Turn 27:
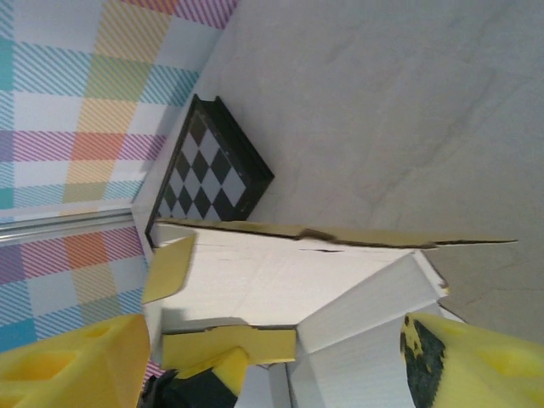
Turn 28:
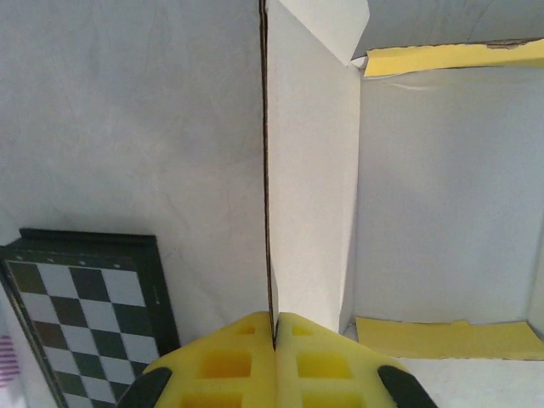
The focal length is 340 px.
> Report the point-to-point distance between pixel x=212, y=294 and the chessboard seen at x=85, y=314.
about 0.140 m
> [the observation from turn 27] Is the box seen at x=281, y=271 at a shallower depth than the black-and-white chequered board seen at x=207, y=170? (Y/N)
Y
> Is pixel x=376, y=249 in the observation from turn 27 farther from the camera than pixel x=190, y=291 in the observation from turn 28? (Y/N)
N
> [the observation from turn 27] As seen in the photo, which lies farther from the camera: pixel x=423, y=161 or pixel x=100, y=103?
pixel x=100, y=103
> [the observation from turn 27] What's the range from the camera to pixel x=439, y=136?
about 0.289 m
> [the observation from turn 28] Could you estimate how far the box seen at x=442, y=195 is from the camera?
about 0.244 m
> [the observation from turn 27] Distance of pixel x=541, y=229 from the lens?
about 0.244 m
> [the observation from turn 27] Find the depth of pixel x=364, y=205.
about 0.354 m
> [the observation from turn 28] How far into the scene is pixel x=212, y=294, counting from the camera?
about 0.356 m
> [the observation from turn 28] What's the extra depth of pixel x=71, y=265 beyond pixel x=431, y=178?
about 0.090 m
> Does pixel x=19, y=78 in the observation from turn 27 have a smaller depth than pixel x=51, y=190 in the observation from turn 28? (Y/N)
N
